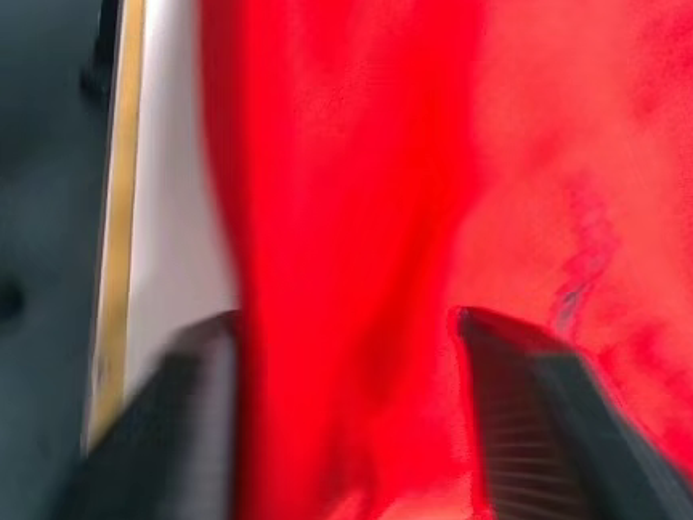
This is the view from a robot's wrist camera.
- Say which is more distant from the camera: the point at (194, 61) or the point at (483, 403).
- The point at (194, 61)
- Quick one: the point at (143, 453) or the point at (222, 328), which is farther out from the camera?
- The point at (222, 328)
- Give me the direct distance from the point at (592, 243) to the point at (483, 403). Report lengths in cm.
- 8.6cm
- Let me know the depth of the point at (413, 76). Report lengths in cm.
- 14.7cm
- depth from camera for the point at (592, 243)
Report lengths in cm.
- 15.9cm
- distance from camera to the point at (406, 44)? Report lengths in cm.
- 14.9cm
